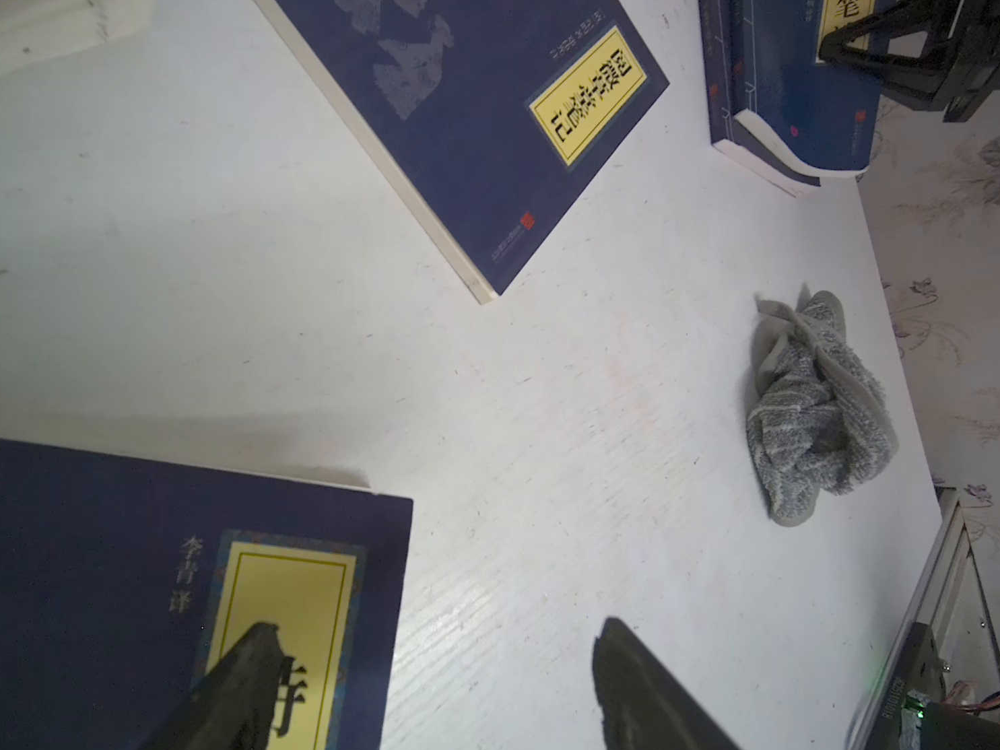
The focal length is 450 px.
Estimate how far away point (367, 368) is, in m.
0.160
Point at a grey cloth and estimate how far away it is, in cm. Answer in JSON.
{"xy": [823, 441], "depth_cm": 27.5}
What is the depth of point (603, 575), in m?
0.210
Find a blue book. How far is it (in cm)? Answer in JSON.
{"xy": [809, 104], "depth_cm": 34.0}
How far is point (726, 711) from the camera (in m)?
0.250
